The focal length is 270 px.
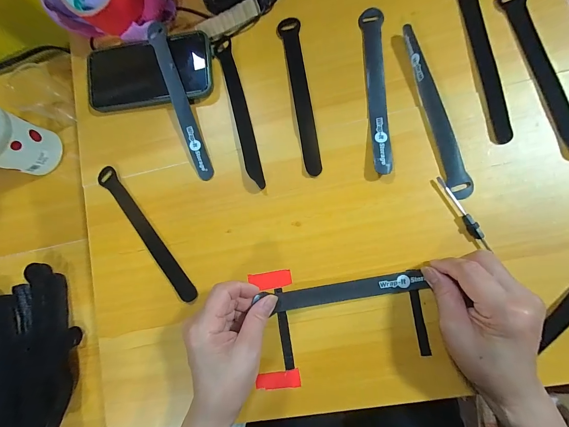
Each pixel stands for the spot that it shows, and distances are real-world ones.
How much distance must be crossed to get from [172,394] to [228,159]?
10.69 inches

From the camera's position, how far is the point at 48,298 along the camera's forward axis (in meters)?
0.373

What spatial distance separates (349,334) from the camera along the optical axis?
0.915 feet

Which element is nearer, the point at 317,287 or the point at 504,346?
the point at 504,346

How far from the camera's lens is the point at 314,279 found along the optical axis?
28.3 centimetres

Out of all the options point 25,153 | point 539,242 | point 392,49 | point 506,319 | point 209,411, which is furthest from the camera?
point 25,153

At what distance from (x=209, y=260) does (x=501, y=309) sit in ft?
0.886

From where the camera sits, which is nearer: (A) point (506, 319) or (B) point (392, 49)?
(A) point (506, 319)

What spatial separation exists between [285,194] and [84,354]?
0.357 m

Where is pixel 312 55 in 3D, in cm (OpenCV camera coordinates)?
(3.3, -18.8, 31.6)

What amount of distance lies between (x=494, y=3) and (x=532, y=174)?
0.640 feet

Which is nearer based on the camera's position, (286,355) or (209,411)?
(209,411)

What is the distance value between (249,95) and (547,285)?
1.203 feet

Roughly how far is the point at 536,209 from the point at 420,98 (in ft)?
0.533

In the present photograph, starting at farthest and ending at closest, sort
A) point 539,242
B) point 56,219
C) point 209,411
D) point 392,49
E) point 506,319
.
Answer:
point 56,219, point 392,49, point 539,242, point 209,411, point 506,319

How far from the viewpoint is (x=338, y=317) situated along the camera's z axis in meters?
0.283

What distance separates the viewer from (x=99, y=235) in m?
0.330

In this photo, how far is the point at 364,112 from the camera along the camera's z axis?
300 millimetres

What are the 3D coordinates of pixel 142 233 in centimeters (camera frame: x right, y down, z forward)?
(-17.2, 2.5, 32.1)

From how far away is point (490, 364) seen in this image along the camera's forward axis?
0.667 ft

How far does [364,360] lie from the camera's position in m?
0.273

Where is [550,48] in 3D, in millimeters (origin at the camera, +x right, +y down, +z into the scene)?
(279, -173, 279)

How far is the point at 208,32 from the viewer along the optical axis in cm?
33.2
